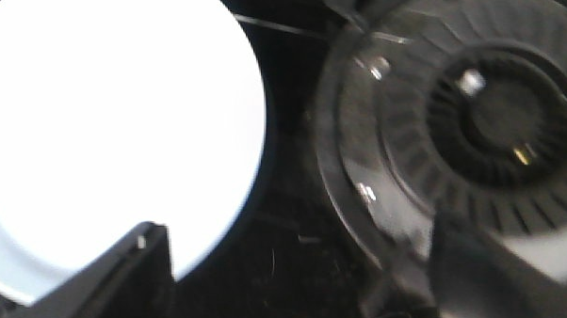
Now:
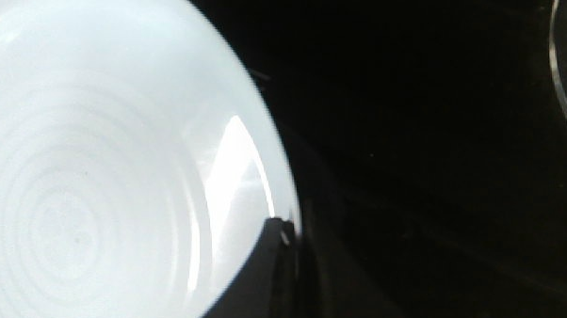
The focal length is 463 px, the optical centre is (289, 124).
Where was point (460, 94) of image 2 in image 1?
[260, 196]
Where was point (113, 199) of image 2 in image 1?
out of view
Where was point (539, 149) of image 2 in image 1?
[323, 235]
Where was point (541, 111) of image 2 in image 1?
[322, 203]
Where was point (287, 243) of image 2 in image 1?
on the gripper
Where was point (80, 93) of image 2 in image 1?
out of view
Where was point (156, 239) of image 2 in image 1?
out of view
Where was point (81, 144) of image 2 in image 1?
out of view
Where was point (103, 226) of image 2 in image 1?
out of view
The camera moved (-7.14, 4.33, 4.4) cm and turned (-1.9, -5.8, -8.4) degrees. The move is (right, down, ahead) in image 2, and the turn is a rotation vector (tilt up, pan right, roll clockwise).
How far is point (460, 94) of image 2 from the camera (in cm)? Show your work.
Same point in image 1: (260, 196)
Lens distortion: small
Corrected for the turn = (260, 196) rotated by (1.9, 5.8, 8.4) degrees = (298, 179)
Shift in x = 298 − 460 = -162 px
Pixels from centre = 298 − 289 = 9 px
Depth = (focal length × move right − pixels from centre × move ahead) ÷ shift = (463 × (-7.14) − 9 × 4.4) ÷ (-162) = (-3305.82 − 39.6) ÷ (-162) = -3345.42 ÷ (-162) = 20.7 cm
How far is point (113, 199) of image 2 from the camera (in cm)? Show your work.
Same point in image 1: out of view, so can't triangulate
Depth by eye ≈ 14.4 cm
